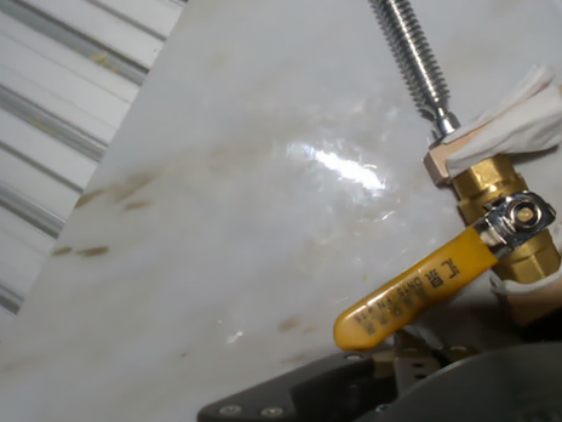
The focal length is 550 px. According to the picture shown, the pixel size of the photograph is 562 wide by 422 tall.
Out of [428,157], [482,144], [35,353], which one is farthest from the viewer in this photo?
[35,353]

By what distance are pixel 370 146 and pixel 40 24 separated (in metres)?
0.189

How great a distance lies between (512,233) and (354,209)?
8.1cm

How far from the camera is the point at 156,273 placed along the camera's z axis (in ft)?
0.939

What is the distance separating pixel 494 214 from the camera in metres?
0.216

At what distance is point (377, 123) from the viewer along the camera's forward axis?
27.1 centimetres

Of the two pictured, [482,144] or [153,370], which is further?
[153,370]

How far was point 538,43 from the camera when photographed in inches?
10.24

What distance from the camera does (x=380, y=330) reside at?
0.205 m

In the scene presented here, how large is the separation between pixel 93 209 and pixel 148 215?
0.030m

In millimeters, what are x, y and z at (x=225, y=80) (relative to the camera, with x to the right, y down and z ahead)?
(-28, -67, 286)

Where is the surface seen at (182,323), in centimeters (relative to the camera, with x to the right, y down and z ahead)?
(-5.0, 5.7, 28.2)

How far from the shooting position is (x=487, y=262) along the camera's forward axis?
0.681ft

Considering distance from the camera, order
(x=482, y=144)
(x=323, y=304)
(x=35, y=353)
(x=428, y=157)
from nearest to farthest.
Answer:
(x=482, y=144), (x=428, y=157), (x=323, y=304), (x=35, y=353)

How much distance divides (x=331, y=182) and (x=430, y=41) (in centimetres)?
8.5

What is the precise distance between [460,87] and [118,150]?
7.02 inches

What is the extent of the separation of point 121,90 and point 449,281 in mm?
196

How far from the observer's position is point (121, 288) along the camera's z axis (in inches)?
11.38

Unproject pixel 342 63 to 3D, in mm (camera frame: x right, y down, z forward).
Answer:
(31, -74, 276)

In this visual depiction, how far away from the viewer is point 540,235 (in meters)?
0.228

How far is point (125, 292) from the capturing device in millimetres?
289

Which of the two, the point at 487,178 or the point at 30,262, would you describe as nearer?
the point at 487,178

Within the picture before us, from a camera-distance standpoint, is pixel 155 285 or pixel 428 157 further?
pixel 155 285
